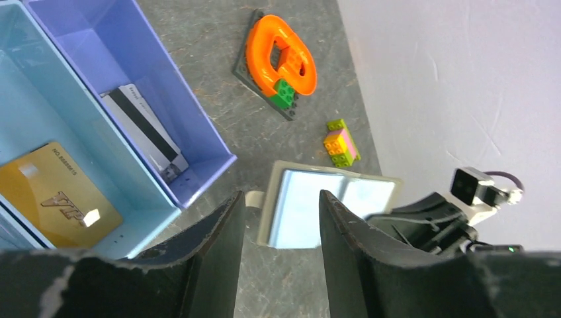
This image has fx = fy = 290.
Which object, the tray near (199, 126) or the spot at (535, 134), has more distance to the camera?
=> The spot at (535, 134).
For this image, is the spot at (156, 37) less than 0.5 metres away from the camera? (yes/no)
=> Yes.
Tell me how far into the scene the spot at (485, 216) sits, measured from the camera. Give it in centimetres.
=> 36.1 centimetres.
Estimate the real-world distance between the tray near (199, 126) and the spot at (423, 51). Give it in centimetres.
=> 57.1 centimetres.
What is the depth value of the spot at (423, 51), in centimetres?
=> 63.2 centimetres.
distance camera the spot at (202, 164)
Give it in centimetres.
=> 29.3 centimetres.
